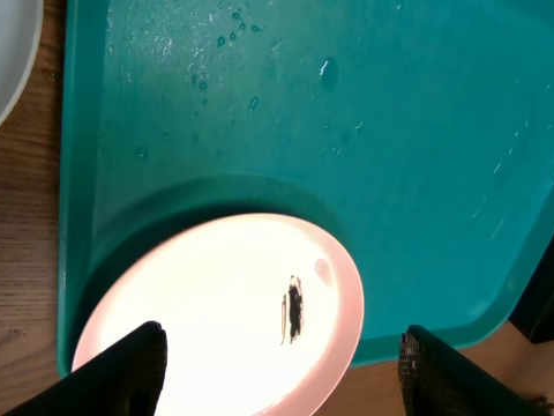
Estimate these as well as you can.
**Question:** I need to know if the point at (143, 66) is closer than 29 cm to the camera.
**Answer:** Yep.

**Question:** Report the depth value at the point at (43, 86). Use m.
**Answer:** 0.162 m.

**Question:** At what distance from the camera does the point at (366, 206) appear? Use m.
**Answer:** 0.261 m.

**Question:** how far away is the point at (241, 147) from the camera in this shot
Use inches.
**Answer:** 8.1 in.

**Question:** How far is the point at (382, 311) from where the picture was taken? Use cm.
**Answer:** 31.8 cm.

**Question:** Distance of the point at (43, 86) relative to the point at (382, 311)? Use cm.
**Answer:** 28.4 cm.

